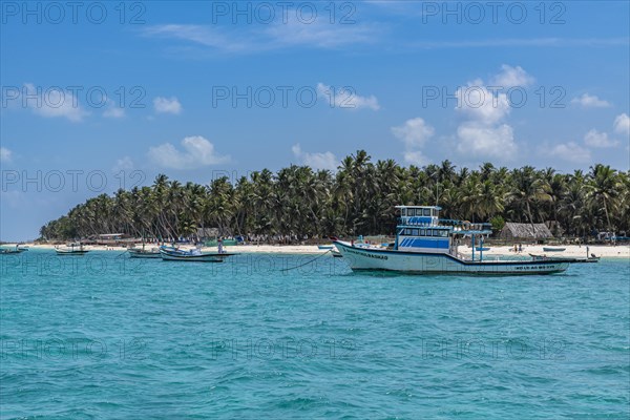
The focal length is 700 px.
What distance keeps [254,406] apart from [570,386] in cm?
886

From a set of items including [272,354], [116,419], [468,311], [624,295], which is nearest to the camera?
[116,419]

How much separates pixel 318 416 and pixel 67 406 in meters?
6.55

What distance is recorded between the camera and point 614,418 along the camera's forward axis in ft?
55.3

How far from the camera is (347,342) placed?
89.7 ft

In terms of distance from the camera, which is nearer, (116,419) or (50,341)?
(116,419)

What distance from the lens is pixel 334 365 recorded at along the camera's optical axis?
22.7 metres

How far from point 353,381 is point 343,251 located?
48836mm

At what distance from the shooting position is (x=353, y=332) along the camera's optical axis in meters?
30.2

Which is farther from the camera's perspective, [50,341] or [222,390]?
[50,341]

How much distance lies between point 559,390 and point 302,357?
28.6ft

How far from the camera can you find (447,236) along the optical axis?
6225 cm

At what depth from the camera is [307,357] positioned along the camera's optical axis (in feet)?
79.4

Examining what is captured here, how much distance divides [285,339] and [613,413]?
14.1m

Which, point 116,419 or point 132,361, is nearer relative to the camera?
point 116,419

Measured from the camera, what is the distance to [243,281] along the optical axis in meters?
62.4

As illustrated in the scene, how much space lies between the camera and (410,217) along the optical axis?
205 feet

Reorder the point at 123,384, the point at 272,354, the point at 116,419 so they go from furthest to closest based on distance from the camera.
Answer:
the point at 272,354 > the point at 123,384 > the point at 116,419

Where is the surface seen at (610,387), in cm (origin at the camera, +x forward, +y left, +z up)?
(1950, -825, -497)

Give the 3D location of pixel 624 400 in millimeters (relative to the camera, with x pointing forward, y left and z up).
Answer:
(18172, -8043, -4957)

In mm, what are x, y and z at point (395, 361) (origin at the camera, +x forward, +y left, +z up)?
(23297, -2679, -5059)

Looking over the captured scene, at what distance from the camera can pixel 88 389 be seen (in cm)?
1992

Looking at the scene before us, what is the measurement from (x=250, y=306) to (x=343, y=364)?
64.1 feet
